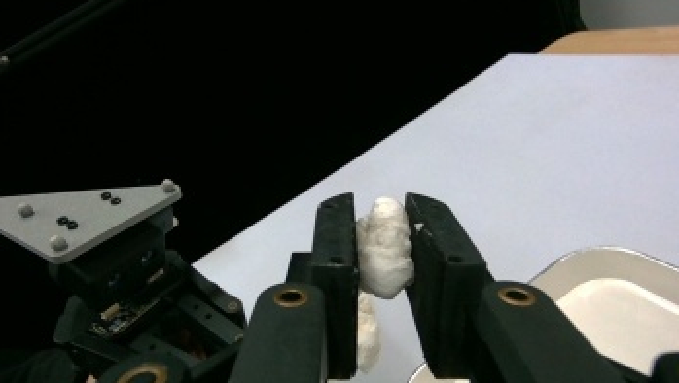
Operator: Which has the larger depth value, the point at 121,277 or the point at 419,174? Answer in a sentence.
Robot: The point at 419,174 lies farther out.
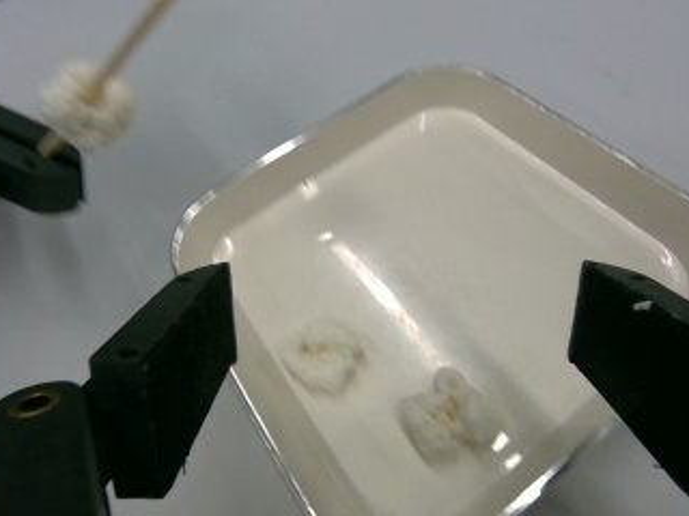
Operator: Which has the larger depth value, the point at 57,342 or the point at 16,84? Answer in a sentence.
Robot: The point at 16,84 lies farther out.
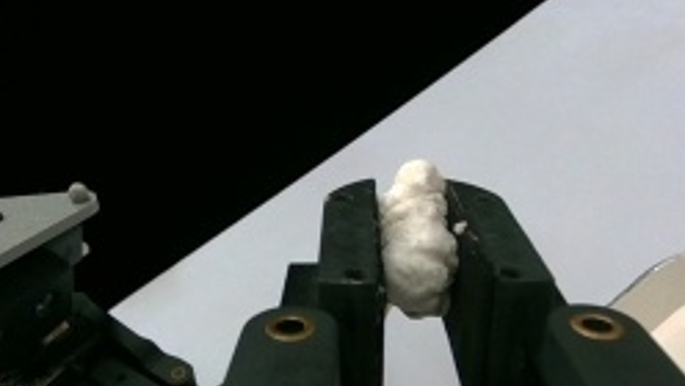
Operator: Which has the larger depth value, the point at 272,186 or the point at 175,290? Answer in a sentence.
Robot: The point at 272,186 lies farther out.
